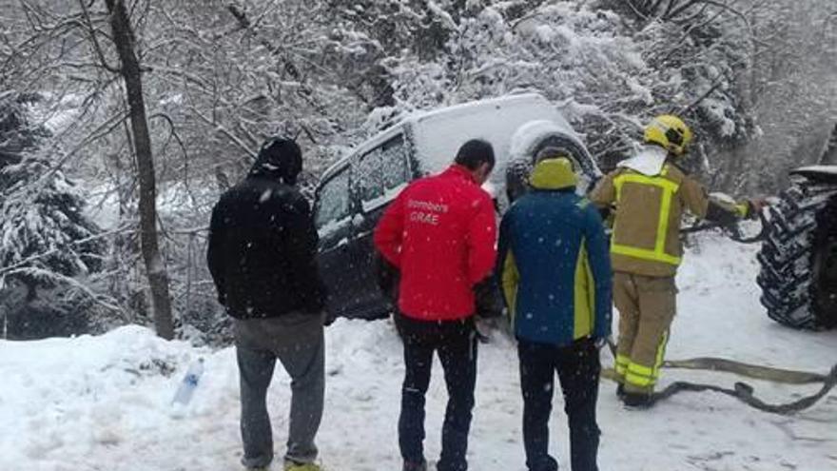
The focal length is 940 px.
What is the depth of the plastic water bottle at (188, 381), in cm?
590.6
